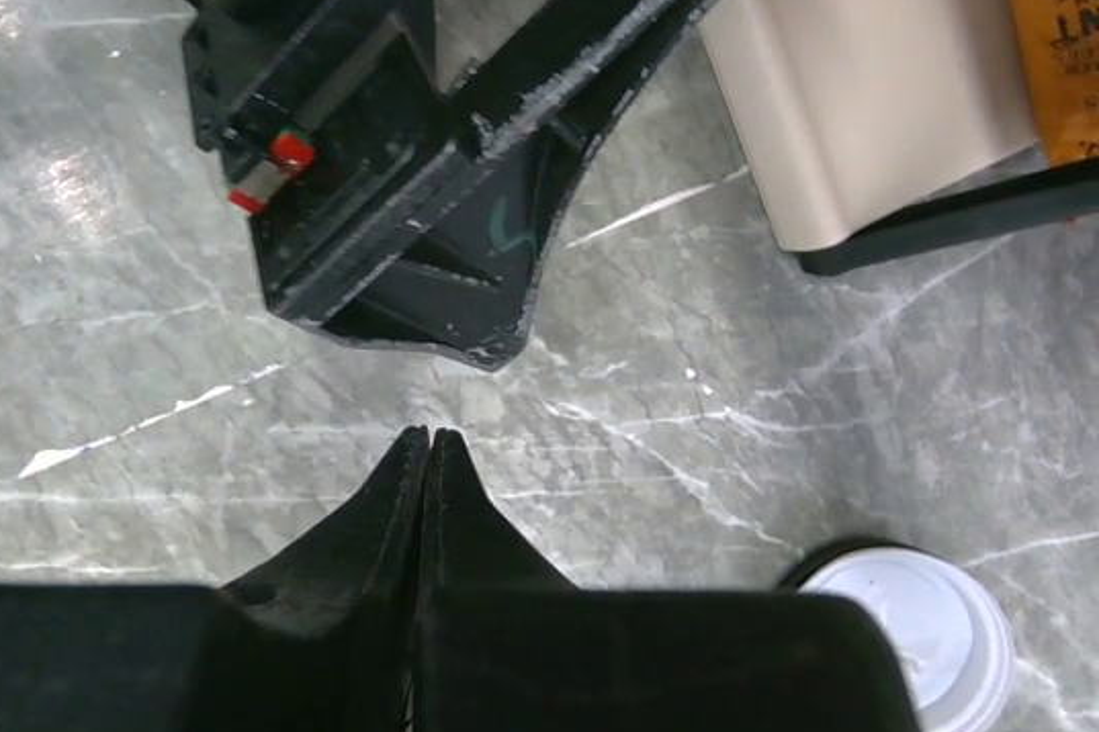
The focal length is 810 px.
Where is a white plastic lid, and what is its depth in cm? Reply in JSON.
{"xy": [946, 628], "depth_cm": 34.0}
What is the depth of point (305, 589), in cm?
7.6
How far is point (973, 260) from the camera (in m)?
0.338
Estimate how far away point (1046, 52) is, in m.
0.276
